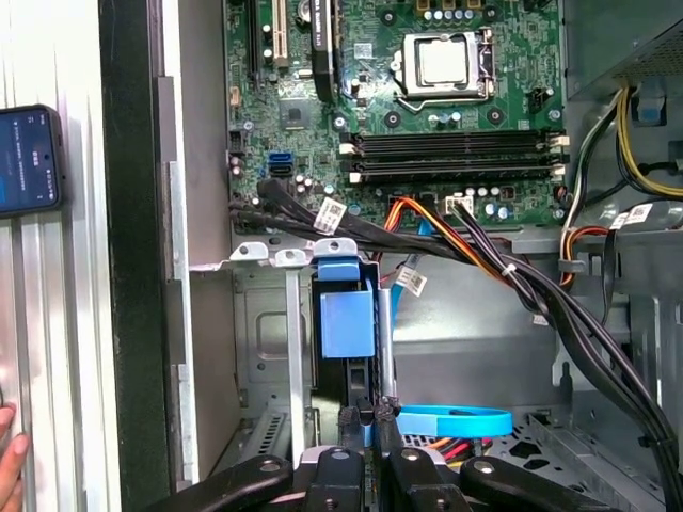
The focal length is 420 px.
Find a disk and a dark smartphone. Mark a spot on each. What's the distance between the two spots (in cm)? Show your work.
Disk: pixel (349, 332), depth ≈ 16.3 cm
Dark smartphone: pixel (27, 160), depth ≈ 31.3 cm
Gap in the image plane ≈ 25.9 cm
Depth gap = 31.3 - 16.3 = 15.0 cm
Straight-line distance = √(gap in the image plane² + depth gap²) = √(25.9² + 15.0²) = 29.9 cm
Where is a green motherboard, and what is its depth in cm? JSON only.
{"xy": [427, 96], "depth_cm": 30.4}
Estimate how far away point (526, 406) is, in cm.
32.8
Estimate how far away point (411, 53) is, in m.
0.303
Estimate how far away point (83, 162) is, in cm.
32.5
